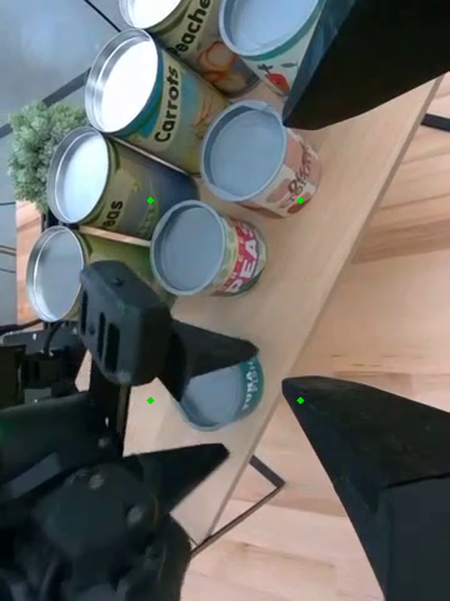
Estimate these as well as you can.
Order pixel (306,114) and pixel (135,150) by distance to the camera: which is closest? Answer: Should be pixel (306,114).
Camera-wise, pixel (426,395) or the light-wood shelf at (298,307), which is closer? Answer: The light-wood shelf at (298,307), by the look of it.
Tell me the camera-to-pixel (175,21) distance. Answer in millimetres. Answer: Around 241 millimetres.
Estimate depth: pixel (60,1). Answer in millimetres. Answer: Close to 2250 millimetres.
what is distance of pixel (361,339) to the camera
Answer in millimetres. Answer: I'd say 402 millimetres.
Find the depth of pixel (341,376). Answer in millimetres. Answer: It's 412 millimetres away.
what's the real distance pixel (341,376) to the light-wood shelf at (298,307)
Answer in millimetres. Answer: It's about 159 millimetres.
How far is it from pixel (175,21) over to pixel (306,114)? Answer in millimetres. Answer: About 196 millimetres.
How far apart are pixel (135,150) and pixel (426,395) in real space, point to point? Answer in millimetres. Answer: Best guess: 324 millimetres.
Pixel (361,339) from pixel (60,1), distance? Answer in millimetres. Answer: Around 2773 millimetres.
